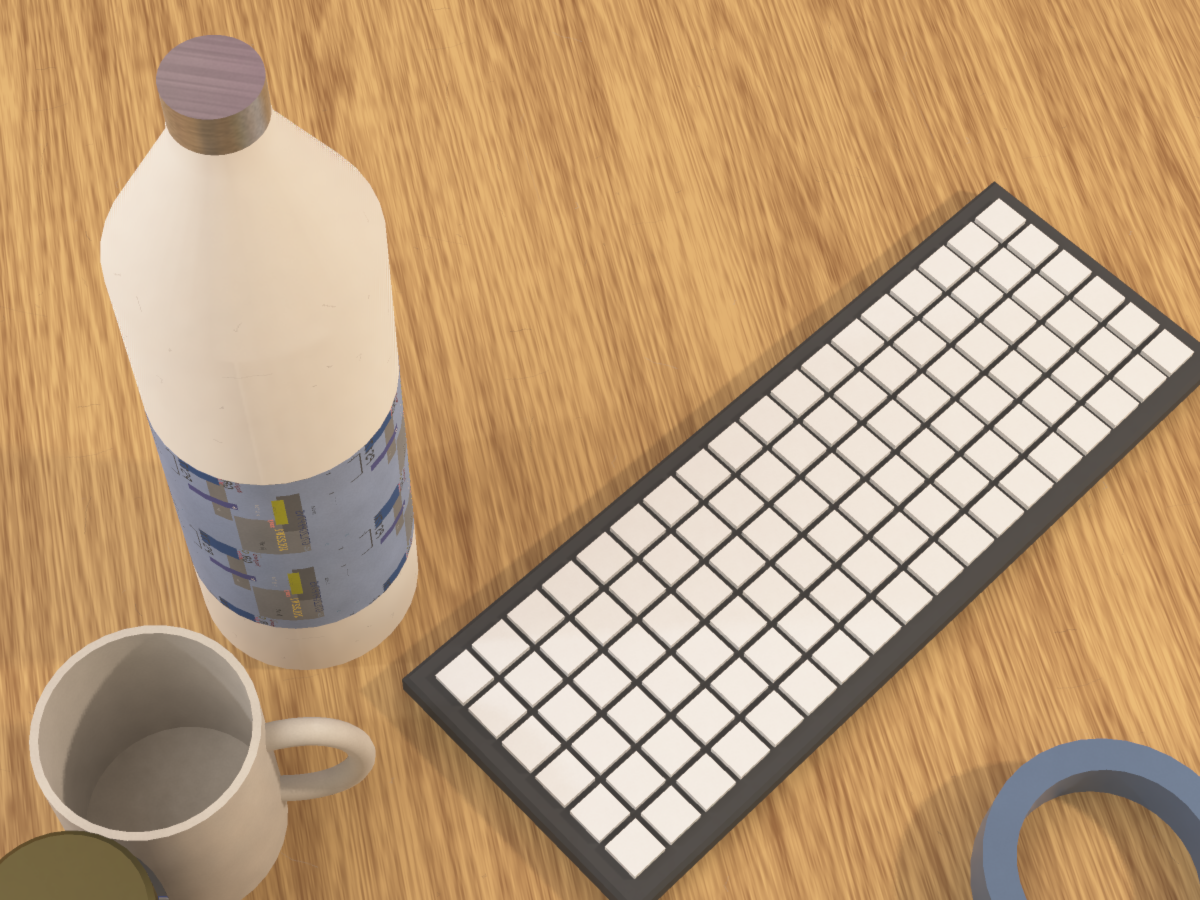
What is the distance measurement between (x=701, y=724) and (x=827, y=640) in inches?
2.51

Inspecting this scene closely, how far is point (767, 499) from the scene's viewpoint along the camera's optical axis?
33.12 inches

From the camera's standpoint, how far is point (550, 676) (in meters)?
0.80

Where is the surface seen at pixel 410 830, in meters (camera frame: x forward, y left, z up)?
(0.783, 0.073, -0.146)

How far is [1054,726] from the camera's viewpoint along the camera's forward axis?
0.81 metres

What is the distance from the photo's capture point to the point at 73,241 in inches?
35.85

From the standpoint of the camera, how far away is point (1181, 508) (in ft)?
2.83

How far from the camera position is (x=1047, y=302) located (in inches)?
35.13

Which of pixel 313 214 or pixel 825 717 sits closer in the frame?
pixel 313 214

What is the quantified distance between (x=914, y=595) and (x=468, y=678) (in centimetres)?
18.2

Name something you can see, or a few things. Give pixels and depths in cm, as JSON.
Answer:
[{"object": "keyboard", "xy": [805, 544], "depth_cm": 83.0}]

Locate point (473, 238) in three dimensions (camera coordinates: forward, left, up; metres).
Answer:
(0.919, 0.057, 0.095)

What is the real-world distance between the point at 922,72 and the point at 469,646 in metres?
0.37

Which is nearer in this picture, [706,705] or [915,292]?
[706,705]

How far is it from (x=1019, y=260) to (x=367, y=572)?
0.33m

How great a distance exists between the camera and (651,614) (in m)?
0.81

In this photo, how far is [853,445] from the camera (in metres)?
0.85

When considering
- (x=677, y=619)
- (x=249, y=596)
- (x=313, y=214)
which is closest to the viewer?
(x=313, y=214)
